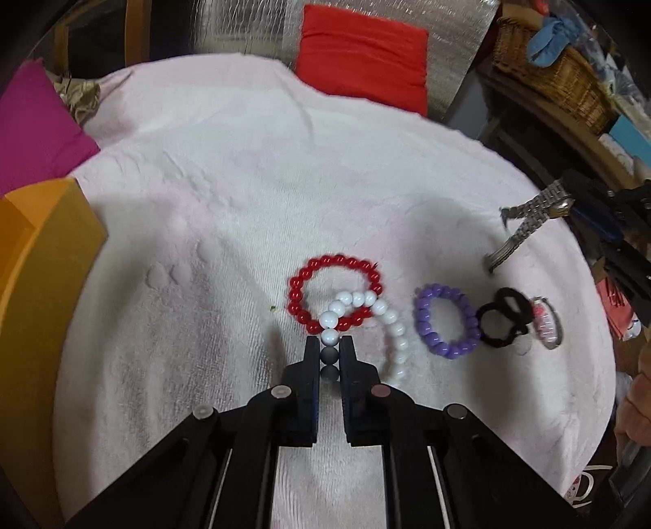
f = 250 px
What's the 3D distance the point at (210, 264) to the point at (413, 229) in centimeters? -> It's about 16.4 centimeters.
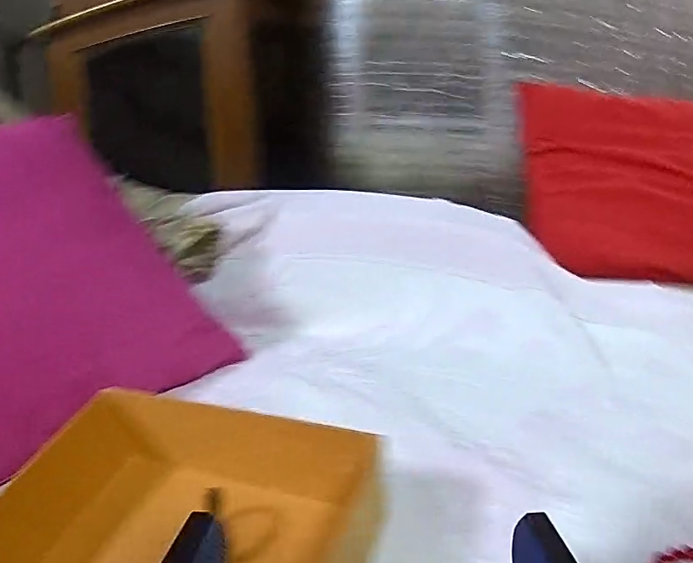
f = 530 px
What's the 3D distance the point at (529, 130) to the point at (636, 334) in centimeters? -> It's about 51.3 centimeters.
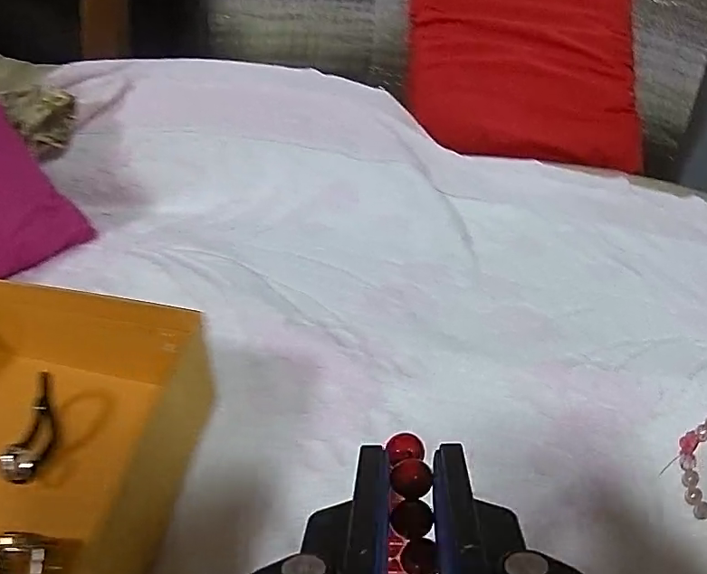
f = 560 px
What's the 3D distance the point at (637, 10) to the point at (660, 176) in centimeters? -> It's about 36.7 centimeters.
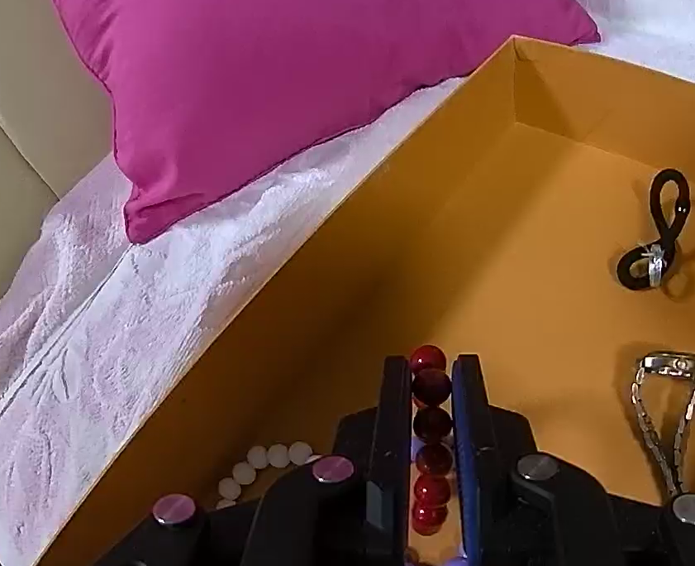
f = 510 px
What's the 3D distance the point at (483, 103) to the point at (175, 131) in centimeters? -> It's about 16.8 centimeters.
